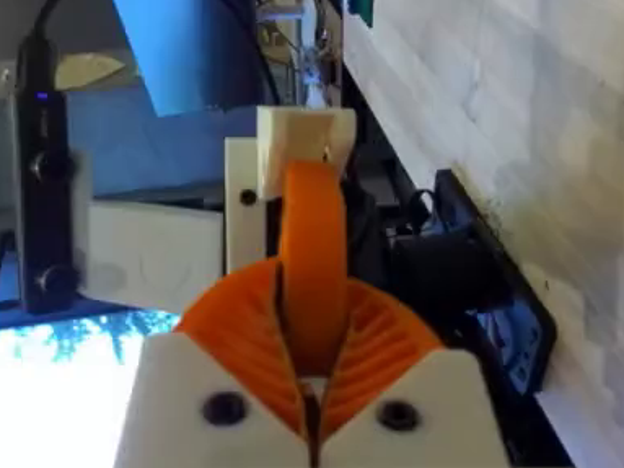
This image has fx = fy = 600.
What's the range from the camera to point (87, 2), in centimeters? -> approximately 467.7 cm
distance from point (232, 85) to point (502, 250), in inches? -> approximately 58.3 in
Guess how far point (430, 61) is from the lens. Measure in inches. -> approximately 21.3 in
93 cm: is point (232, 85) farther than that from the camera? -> yes
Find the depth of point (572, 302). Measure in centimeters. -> approximately 35.3 cm
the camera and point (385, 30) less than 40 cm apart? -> no
